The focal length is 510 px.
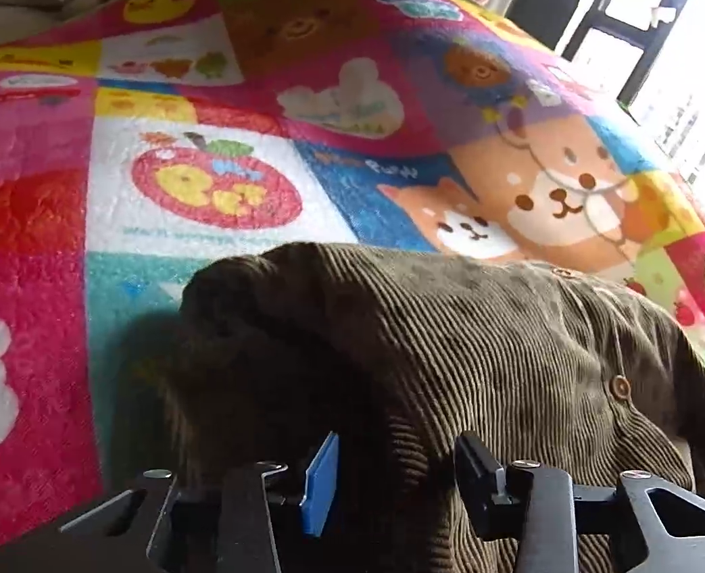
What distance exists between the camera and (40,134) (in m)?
0.330

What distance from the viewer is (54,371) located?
0.603 feet

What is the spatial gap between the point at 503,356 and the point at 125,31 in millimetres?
768

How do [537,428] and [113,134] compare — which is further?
[113,134]

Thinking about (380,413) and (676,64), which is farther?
(676,64)

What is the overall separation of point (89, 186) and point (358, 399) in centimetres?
25.0

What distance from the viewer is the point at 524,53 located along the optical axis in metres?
0.633

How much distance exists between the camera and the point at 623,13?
7.906 feet

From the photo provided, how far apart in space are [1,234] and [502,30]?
72.7 cm

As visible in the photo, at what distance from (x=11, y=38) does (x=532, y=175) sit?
0.858 metres

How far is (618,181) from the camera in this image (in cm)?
53.2

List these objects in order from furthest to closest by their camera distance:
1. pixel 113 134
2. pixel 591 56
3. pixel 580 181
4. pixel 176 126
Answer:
pixel 591 56, pixel 580 181, pixel 176 126, pixel 113 134

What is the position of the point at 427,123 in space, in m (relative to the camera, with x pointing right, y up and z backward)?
(0.085, 0.192, -0.568)

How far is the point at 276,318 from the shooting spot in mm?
151

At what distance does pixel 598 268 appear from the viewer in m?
0.491

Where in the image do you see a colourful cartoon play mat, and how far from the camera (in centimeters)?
(206, 143), 39.5 centimeters

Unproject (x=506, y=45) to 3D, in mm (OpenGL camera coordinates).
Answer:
(209, 342, -629)

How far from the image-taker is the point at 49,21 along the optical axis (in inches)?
29.69

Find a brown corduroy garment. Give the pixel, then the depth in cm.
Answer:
(462, 334), 13.6 cm
